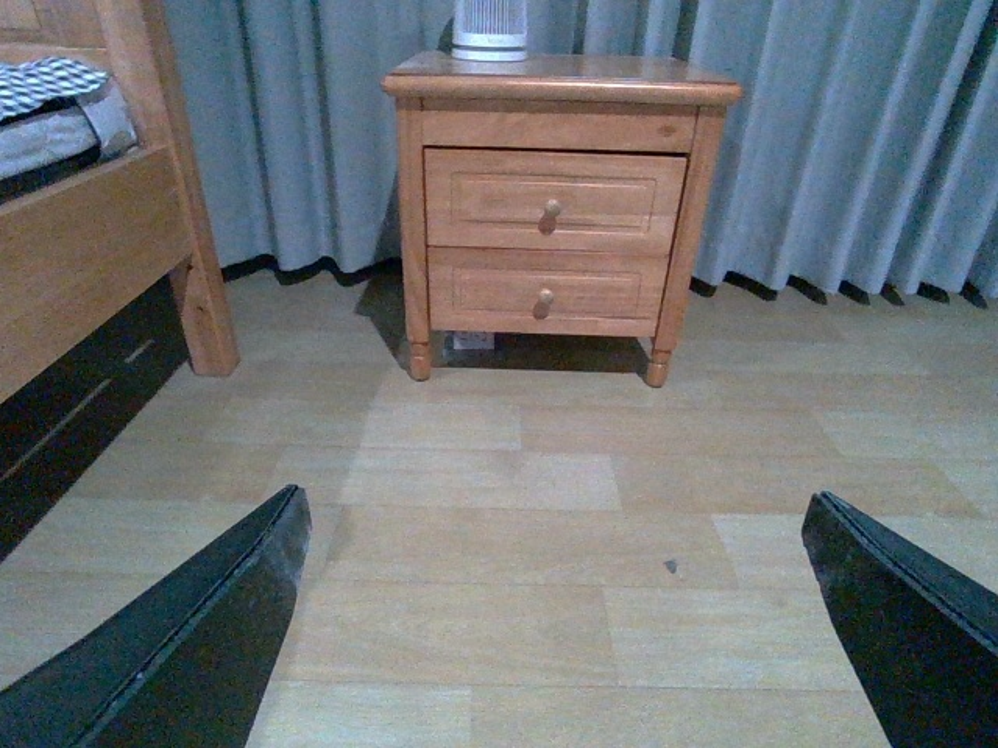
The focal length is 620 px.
**Question:** Could you tell me how long the drawer seen at (490, 198) is in the real world? In centimetres, please. Format: JSON
**Answer:** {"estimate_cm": 36.0}

**Question:** To pick up the drawer seen at (490, 198), how wide is it across? In centimetres, please. Format: JSON
**Answer:** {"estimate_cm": 13.3}

**Question:** Could you tell me how far apart the nightstand seen at (555, 175) and the drawer seen at (490, 198) really are? In centimetres, please. Format: JSON
**Answer:** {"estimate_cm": 9.8}

